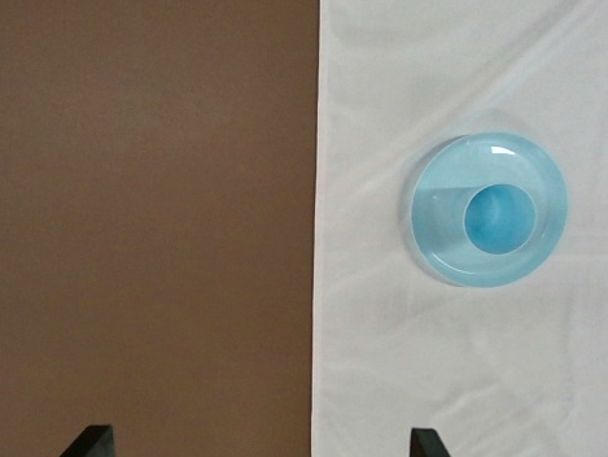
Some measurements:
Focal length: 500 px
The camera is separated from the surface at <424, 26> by 588 mm.
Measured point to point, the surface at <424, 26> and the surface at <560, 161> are 225 mm apart.
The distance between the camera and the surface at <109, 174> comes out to 617 mm.
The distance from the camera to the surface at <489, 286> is 624 mm.
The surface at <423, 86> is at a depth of 597 mm.
